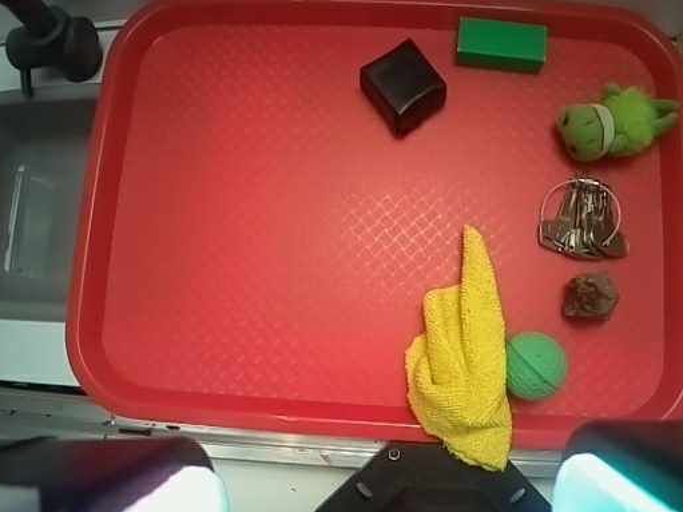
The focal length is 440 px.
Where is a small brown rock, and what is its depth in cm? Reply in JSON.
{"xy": [591, 296], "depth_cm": 29.6}
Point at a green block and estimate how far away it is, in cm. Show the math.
Pixel: (501, 43)
Opposite edges: (458, 40), (547, 50)
Size in pixels = √((547 - 458)² + (50 - 40)²) = 90 px
Real size ≈ 6.8 cm
Distance = focal length · real size / size in pixels = 440 · 6.8 / 90 = 33.2 cm
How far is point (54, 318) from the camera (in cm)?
33.2
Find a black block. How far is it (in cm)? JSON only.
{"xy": [404, 87], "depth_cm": 31.0}
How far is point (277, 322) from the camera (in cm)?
31.6
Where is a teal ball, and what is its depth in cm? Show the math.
Pixel: (537, 366)
Opposite edges: (507, 366), (567, 366)
Size in pixels = 567 - 507 = 60 px
Real size ≈ 4.0 cm
Distance = focal length · real size / size in pixels = 440 · 4.0 / 60 = 29.3 cm
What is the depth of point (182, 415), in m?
0.298
